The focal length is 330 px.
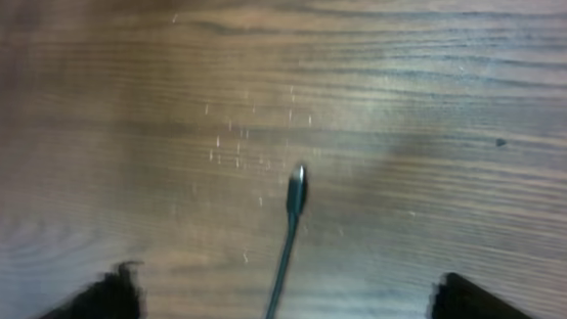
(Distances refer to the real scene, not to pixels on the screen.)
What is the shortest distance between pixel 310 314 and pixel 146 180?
0.149 metres

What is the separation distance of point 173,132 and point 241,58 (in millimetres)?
71

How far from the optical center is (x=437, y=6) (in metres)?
0.171

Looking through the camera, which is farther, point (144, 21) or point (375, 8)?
point (144, 21)

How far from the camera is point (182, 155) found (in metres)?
0.235

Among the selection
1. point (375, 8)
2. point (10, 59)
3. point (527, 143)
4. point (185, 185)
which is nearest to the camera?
point (527, 143)

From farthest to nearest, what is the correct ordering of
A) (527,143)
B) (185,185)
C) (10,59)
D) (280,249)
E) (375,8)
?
(10,59), (185,185), (280,249), (375,8), (527,143)

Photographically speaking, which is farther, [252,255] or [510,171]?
[252,255]

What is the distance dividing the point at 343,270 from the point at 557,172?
0.124m

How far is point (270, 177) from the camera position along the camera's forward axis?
212 mm

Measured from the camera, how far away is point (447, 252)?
0.179 m

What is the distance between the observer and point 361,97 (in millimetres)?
188

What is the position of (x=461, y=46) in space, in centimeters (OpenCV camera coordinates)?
(9.2, -5.8, 16.8)

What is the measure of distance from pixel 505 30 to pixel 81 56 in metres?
0.283

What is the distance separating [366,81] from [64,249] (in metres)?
0.280

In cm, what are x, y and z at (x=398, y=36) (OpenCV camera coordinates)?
(6.2, -6.7, 17.9)

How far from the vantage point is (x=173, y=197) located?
241 mm

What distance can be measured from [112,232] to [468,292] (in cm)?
26.0

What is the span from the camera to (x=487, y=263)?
0.172 meters

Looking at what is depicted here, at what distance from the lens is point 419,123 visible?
178mm

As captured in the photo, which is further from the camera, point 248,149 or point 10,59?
point 10,59

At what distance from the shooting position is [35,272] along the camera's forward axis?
0.990 feet

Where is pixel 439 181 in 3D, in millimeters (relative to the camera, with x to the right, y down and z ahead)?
(85, 12, 177)
